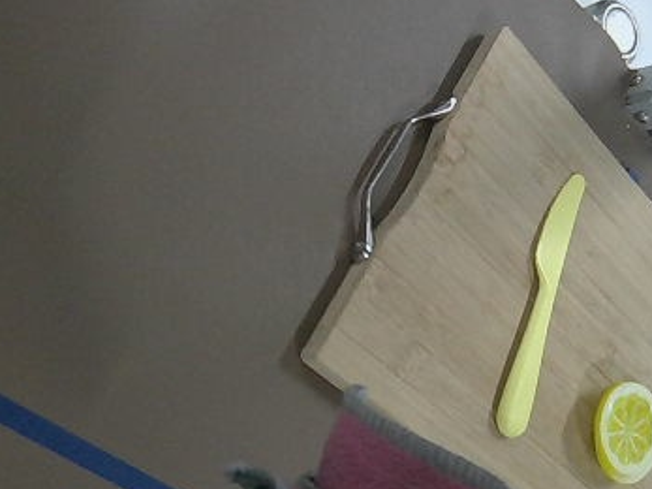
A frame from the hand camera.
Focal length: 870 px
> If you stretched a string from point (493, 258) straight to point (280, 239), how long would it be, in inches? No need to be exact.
Somewhere around 5 inches.
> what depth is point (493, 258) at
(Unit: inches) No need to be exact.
Close to 20 inches.
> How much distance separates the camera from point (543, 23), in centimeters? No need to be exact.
Maybe 56 centimeters.
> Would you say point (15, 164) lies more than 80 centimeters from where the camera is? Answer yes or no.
No
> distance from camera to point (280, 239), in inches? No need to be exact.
It's 17 inches away.
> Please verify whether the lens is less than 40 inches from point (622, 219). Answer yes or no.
Yes
